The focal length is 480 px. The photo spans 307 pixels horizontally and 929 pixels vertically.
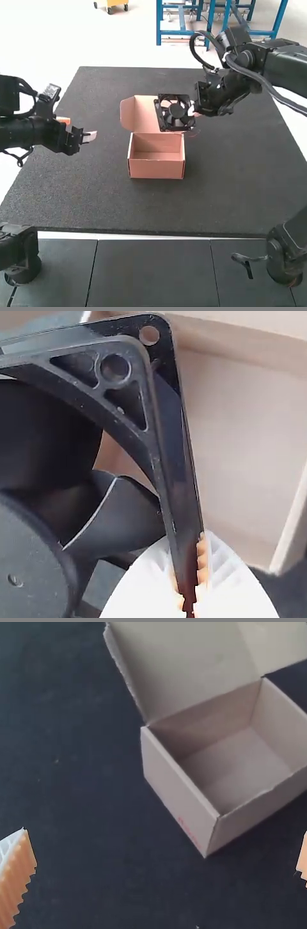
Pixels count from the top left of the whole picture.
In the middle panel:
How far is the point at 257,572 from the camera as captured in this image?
0.328 m

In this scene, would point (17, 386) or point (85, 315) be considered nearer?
point (17, 386)

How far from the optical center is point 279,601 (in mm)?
318

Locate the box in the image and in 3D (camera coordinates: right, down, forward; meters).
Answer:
(248, 447), at (0.068, -0.012, 0.337)

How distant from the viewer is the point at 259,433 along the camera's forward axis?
0.334 m

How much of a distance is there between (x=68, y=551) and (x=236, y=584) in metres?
0.046

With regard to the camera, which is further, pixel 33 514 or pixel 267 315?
pixel 267 315

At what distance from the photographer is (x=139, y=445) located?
0.109 m

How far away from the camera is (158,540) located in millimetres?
138

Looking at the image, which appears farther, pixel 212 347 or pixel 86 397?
pixel 212 347

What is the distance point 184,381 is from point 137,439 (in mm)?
264

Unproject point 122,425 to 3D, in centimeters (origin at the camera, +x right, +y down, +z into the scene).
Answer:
(-0.7, -0.9, 10.8)

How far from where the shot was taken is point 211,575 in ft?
0.404

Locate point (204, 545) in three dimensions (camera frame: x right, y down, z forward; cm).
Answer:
(1.4, 2.3, 13.3)

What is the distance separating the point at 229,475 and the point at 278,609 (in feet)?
0.340

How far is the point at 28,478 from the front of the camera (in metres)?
0.129

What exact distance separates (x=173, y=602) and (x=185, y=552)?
0.048 feet

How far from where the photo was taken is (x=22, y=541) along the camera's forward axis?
125mm
